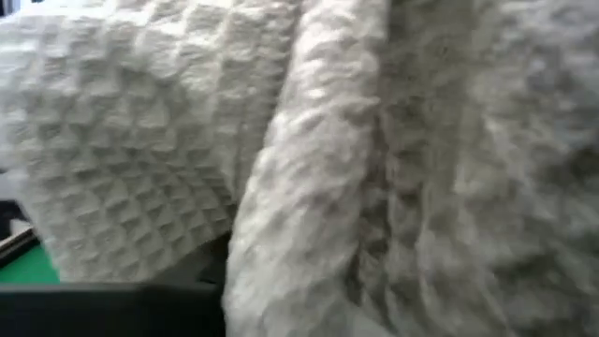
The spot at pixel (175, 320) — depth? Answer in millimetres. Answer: The spot at pixel (175, 320) sits about 45 mm away.
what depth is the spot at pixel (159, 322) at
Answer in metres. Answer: That's 0.041 m.
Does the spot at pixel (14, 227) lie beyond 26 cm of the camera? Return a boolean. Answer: true
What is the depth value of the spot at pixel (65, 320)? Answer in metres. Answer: The depth is 0.036 m.
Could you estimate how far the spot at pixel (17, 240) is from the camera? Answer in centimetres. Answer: Around 44.7 cm.
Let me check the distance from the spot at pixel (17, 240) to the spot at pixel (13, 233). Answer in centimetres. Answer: Around 2.0 cm, point to point.
